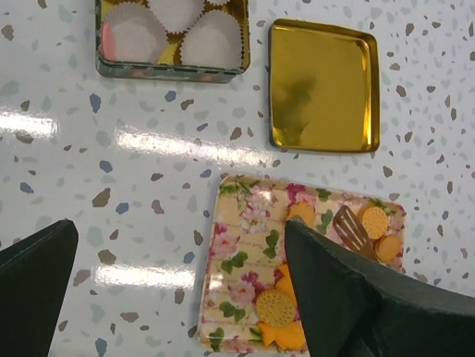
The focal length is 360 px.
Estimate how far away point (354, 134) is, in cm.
51.7
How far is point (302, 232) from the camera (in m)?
0.126
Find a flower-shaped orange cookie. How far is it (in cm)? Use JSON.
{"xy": [276, 303], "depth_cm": 43.7}
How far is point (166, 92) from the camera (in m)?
0.436
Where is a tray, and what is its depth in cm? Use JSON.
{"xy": [323, 77], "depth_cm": 50.6}
